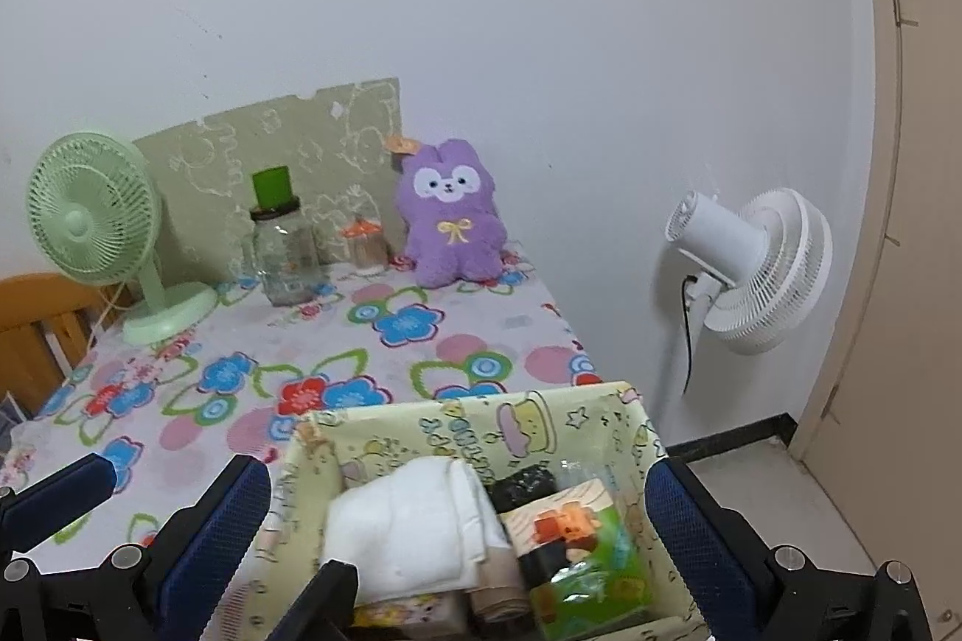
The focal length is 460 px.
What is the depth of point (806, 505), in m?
0.945
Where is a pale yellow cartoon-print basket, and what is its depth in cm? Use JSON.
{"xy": [589, 423], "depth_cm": 26.0}
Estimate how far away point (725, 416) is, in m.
1.080
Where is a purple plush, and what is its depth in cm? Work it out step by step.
Position in the image: (445, 186)
Edges: (406, 220), (493, 205)
Size in pixels = √((493 − 406)² + (220 − 205)²) = 88 px
Physical size ≈ 12.2 cm
Depth = focal length × physical size / size in pixels = 460 × 12.2 / 88 = 63.8 cm
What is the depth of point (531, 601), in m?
0.187
